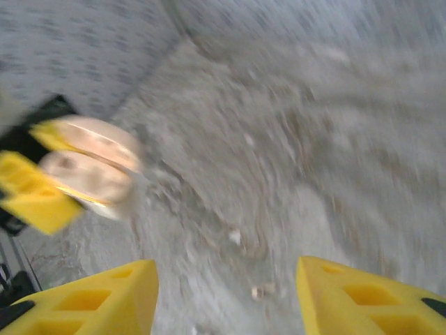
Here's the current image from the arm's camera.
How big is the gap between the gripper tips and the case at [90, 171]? 9.5 centimetres.
